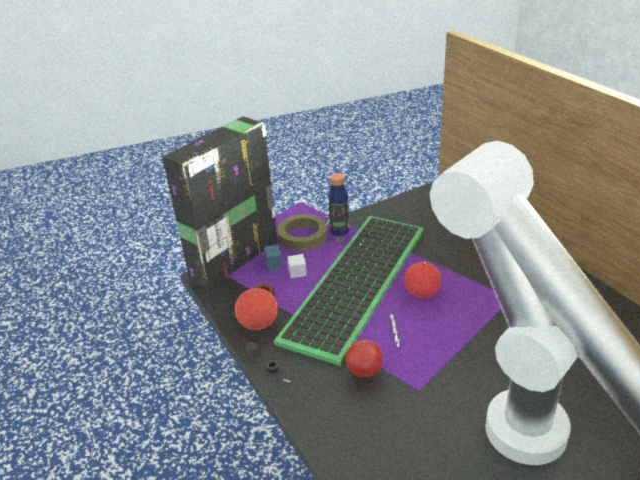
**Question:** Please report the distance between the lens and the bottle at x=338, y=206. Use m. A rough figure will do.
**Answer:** 1.4

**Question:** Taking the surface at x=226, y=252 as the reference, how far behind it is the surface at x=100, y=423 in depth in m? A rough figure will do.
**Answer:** 0.8

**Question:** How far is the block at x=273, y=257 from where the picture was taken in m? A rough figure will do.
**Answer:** 1.3

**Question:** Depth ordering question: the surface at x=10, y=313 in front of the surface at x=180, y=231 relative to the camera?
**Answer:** Nope

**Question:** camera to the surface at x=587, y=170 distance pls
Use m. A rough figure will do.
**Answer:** 1.2

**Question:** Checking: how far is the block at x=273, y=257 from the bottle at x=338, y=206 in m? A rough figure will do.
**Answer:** 0.2

